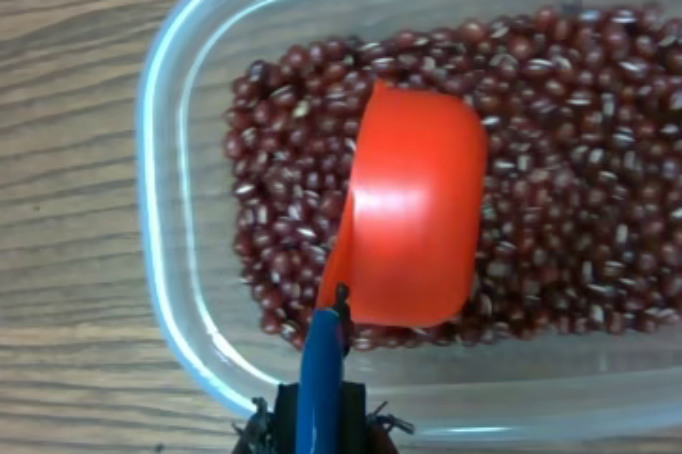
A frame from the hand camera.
Q1. Planning a pinch grasp on the scoop at [402, 259]: how wide is it? Reply in plain English.
A1. Probably around 0.031m.

Q2. What is the true length of the scoop at [402, 259], not its size in pixels? Reply in plain English.
A2. Approximately 0.058m.

